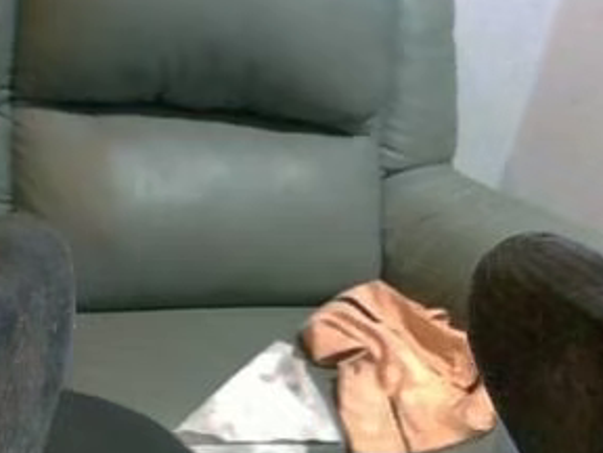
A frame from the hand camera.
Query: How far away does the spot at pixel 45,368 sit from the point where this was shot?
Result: 8.6 centimeters
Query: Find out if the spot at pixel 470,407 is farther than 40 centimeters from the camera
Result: yes
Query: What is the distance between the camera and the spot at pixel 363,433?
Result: 88.2 centimeters
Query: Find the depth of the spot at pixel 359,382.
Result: 92.6 centimeters
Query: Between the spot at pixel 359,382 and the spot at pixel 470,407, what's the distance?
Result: 11.9 centimeters
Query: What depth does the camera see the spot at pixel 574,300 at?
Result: 8.5 centimeters
